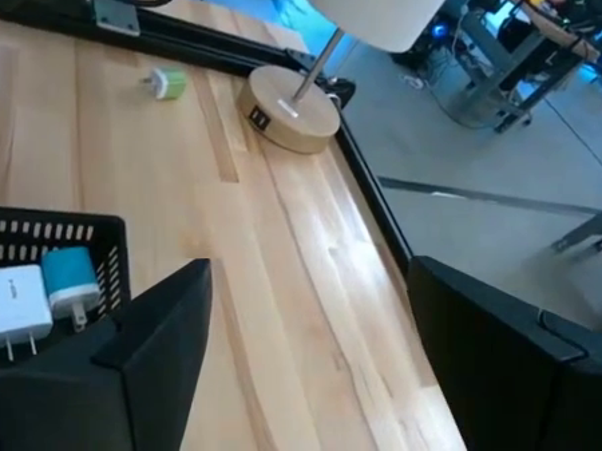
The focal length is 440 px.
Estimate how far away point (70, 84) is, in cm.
45.5
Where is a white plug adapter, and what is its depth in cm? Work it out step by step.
Pixel: (12, 309)
Endpoints: (8, 268), (18, 343)
Apparent size = sqrt((18 - 8)^2 + (343 - 268)^2) = 76 px
True size ≈ 4.8 cm
Distance from the camera = focal length * true size / apparent size = 440 * 4.8 / 76 = 27.8 cm
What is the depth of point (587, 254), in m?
2.854
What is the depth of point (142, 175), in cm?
42.6
